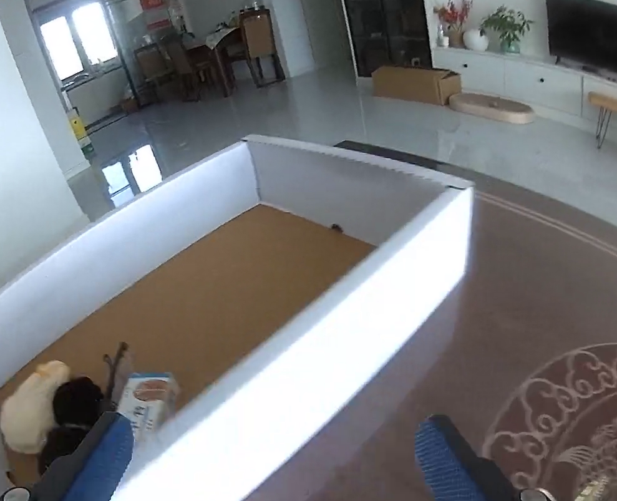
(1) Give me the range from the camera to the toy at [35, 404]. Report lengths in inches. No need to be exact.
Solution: 10 inches
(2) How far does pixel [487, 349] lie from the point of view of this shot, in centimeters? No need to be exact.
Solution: 28 centimeters
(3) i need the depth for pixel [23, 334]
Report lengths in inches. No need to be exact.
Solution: 13 inches
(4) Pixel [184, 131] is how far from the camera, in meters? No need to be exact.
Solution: 3.05 meters
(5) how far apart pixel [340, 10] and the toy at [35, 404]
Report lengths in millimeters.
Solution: 4965 millimeters
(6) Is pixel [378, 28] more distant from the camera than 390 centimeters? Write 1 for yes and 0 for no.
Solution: 0
